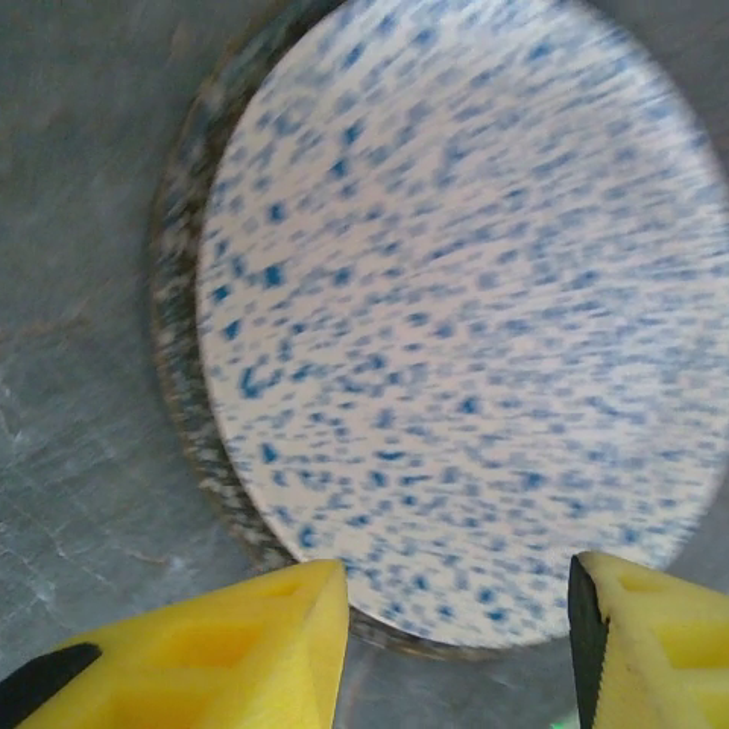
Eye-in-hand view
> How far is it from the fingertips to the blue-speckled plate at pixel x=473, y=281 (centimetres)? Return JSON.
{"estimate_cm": 15.4}
